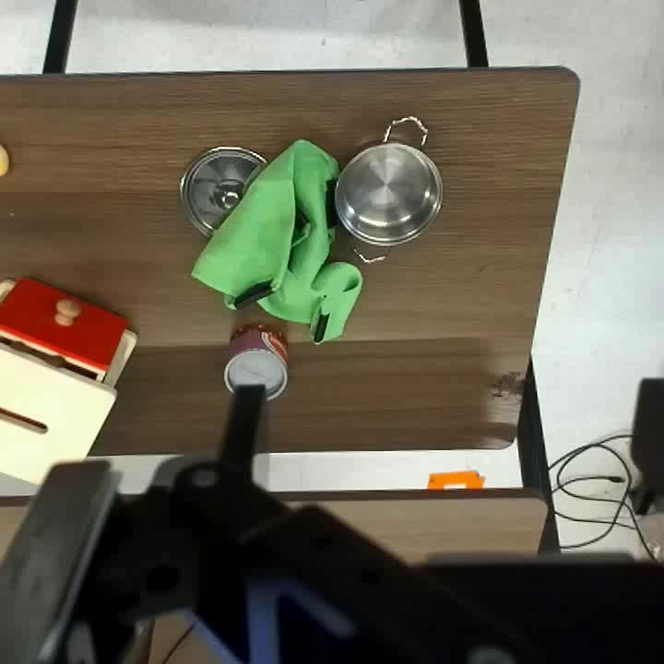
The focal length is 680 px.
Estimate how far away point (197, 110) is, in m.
0.608
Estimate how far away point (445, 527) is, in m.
0.692
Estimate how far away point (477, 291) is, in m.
0.710
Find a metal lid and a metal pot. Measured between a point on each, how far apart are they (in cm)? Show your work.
Metal lid: at (220, 187), depth ~ 64.7 cm
Metal pot: at (389, 195), depth ~ 64.4 cm
Difference across the image ~ 16.1 cm
Depth difference = 64.7 - 64.4 = 0.3 cm
Straight-line distance = sqrt(difference across the image**2 + depth difference**2) = sqrt(16.1**2 + 0.3**2) = 16.1 cm
